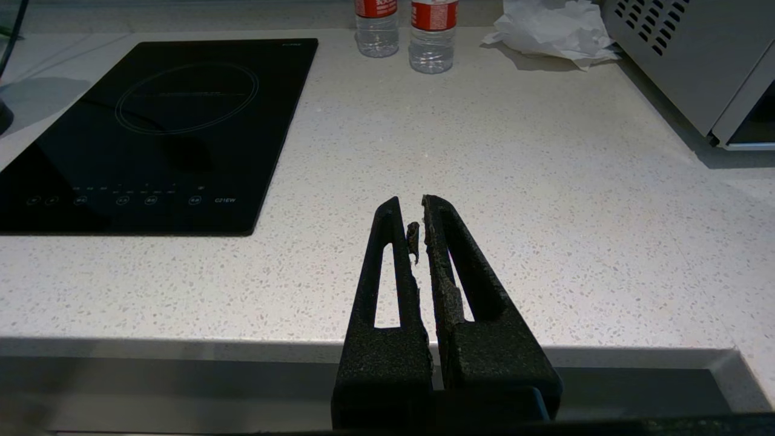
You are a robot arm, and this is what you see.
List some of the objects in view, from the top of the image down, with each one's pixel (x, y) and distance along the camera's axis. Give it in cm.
clear plastic water bottle: [434, 22], 50.8 cm
crumpled white paper: [576, 31], 54.3 cm
clear plastic water bottle: [376, 36], 58.0 cm
gray metal microwave: [714, 60], 38.5 cm
black induction cooktop: [177, 137], 46.8 cm

